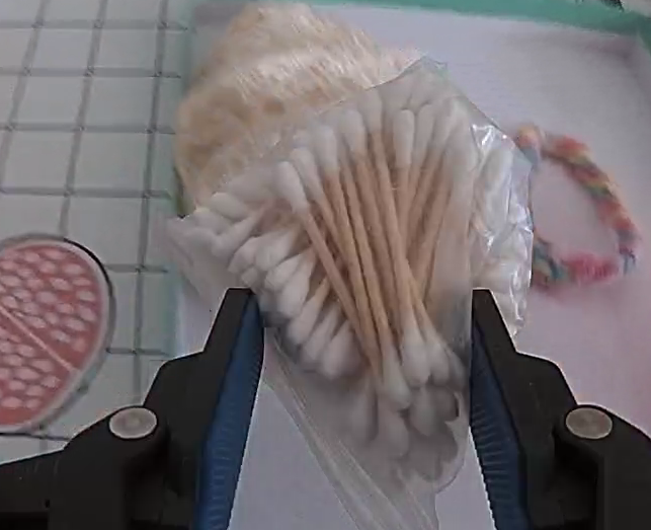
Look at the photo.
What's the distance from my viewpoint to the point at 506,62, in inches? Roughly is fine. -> Around 11 inches
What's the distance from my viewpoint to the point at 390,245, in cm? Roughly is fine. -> Around 12 centimetres
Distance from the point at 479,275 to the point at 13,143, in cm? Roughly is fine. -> Around 18 centimetres
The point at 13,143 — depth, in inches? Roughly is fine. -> Around 9 inches
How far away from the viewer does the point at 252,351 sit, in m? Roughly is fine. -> Around 0.11 metres
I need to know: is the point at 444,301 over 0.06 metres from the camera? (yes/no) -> Yes
